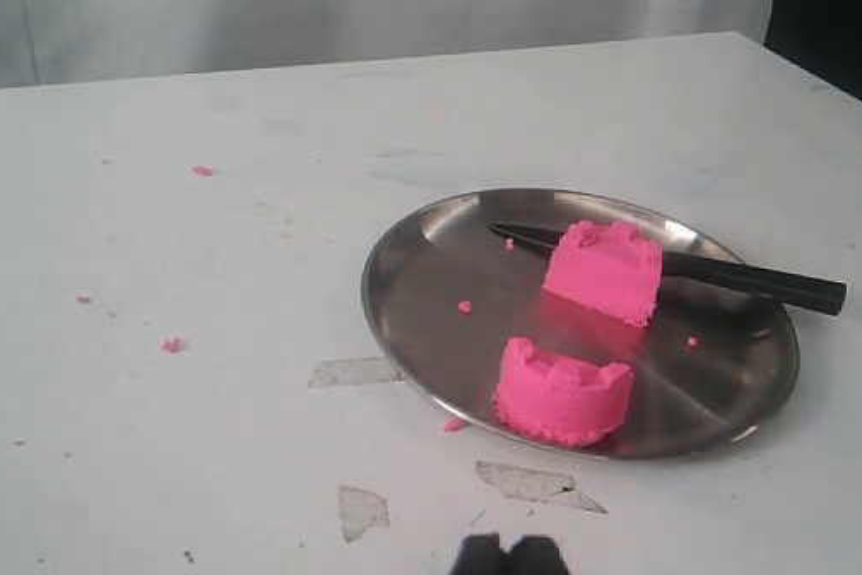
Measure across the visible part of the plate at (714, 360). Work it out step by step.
Actual size: about 25.5 cm
Edges: (362, 292), (797, 354)
Size in pixels = sqrt((797 - 362)^2 + (354 - 292)^2) = 439 px
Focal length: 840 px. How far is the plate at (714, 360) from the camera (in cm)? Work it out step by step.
Depth = focal length * actual size / size in pixels = 840 * 25.5 / 439 = 48.8 cm
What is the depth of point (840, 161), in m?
0.745
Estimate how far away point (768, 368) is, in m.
0.486
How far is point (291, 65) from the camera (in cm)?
80.3
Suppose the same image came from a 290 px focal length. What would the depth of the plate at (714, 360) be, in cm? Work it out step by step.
Depth = focal length * actual size / size in pixels = 290 * 25.5 / 439 = 16.8 cm
